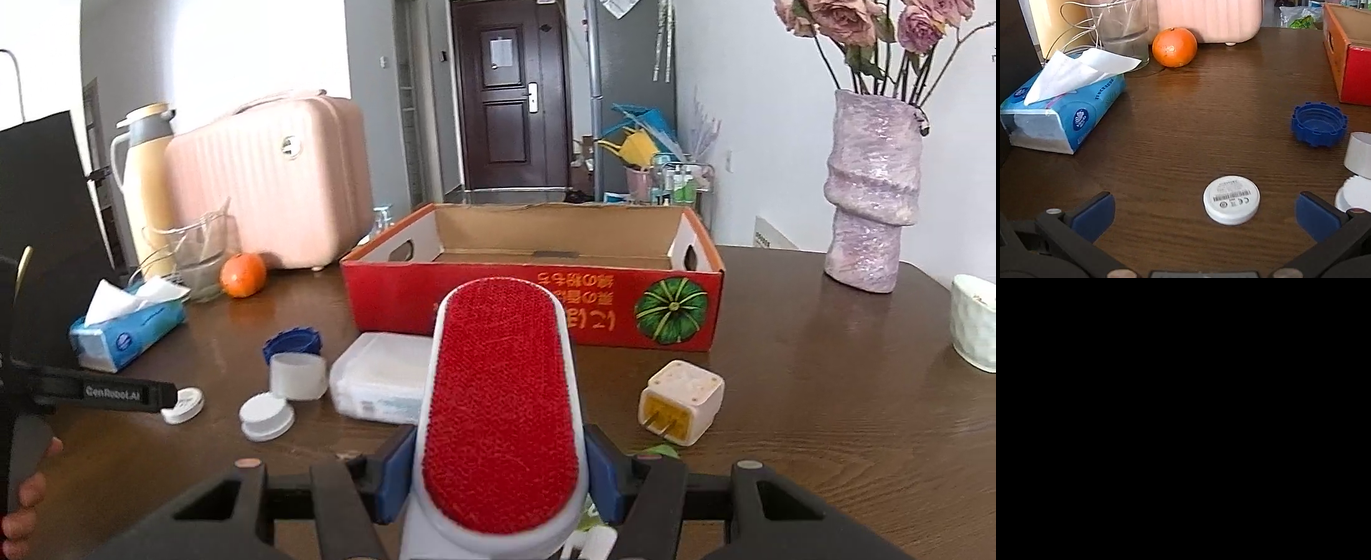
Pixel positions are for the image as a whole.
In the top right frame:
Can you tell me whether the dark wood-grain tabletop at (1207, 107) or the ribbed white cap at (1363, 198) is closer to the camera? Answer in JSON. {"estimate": "ribbed white cap"}
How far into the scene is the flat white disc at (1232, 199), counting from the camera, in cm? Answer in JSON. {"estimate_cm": 19.2}
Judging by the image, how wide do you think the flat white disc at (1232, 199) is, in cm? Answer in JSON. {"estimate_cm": 4.0}
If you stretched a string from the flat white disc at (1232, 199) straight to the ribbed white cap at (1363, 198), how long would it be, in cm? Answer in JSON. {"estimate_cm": 9.3}
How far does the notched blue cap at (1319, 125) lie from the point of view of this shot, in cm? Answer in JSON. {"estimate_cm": 24.6}
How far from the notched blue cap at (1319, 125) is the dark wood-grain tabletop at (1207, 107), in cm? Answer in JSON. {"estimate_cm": 12.0}
